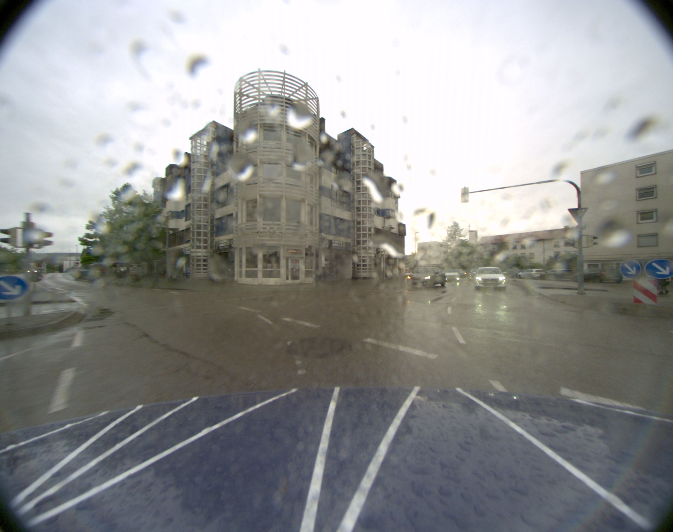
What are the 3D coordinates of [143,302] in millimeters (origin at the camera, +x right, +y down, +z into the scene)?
(-9328, 1629, 11353)

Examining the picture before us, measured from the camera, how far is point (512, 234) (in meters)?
68.5

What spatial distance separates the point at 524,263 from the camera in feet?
194

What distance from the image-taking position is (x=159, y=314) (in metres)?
8.47

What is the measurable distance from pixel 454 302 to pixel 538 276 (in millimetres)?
33884

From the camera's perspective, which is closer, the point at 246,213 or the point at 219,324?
the point at 219,324

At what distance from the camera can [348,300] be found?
10.9 m

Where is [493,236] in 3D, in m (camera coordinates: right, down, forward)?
(47.87, -9.88, 72.77)

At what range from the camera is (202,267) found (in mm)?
26073

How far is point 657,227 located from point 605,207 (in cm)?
500

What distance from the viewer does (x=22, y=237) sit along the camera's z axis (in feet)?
24.0

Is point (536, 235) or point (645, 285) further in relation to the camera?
point (536, 235)

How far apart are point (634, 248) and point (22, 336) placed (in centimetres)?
4849

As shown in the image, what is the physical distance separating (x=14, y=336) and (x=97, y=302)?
738 centimetres

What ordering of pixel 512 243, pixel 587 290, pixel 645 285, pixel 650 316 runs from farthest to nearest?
pixel 512 243, pixel 587 290, pixel 645 285, pixel 650 316

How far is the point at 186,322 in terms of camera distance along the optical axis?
718cm

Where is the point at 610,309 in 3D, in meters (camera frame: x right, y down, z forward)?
(8.57, 1.29, 7.42)

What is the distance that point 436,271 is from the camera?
1737cm

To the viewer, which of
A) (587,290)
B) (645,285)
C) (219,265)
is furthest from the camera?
(219,265)

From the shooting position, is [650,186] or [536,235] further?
[536,235]

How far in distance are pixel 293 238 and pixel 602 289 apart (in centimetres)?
2018

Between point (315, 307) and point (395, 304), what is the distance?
3.27 metres

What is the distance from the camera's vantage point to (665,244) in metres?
26.4
